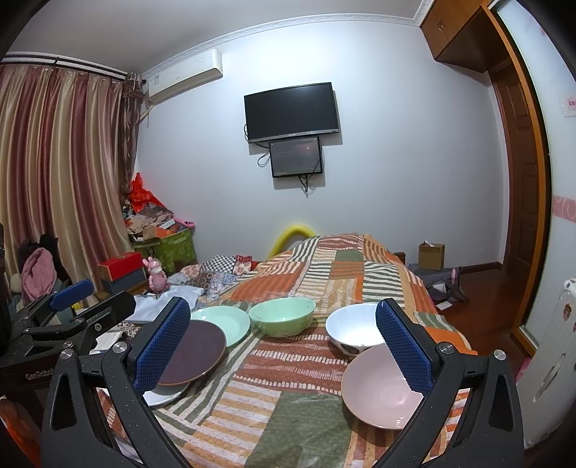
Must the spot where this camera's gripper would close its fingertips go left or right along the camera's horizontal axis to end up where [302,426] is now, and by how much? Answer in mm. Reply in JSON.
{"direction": "right", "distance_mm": 25}

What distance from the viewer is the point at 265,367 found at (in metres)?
0.331

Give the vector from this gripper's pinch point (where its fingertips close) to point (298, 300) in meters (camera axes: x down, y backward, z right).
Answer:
(0.112, -0.393, 0.041)

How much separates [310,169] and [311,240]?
0.816 meters

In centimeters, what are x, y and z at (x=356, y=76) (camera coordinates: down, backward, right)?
(-134.3, -140.2, 61.8)

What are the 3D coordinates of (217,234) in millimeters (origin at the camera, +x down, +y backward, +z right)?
(-42, -2012, -589)

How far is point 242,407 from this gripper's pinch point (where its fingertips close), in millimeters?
236

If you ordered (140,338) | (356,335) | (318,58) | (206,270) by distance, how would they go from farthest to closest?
(318,58), (206,270), (356,335), (140,338)

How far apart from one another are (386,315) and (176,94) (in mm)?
2506

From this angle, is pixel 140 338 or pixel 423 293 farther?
pixel 423 293

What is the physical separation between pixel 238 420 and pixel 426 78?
2.349 m

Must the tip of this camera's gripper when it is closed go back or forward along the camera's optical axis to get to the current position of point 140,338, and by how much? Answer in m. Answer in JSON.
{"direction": "back", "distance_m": 0.057}

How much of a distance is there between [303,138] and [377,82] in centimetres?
83.9

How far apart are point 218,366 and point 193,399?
85mm

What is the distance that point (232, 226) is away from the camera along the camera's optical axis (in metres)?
1.965

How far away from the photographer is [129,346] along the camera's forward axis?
0.065 meters

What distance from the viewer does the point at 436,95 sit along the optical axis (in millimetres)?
1273

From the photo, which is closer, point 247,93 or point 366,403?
point 366,403

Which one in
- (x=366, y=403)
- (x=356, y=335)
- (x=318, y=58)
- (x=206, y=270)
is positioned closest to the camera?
(x=366, y=403)

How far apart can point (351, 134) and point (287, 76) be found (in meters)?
0.741

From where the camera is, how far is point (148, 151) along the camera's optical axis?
1.953 meters

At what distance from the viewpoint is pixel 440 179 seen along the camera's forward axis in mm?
1474

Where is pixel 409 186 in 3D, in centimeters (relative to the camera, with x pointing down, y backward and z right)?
(-42.7, -155.5, 104.0)

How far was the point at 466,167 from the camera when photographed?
1.374m

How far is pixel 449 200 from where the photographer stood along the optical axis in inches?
58.88

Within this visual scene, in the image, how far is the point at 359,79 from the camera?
140.5cm

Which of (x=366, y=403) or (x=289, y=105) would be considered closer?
(x=366, y=403)
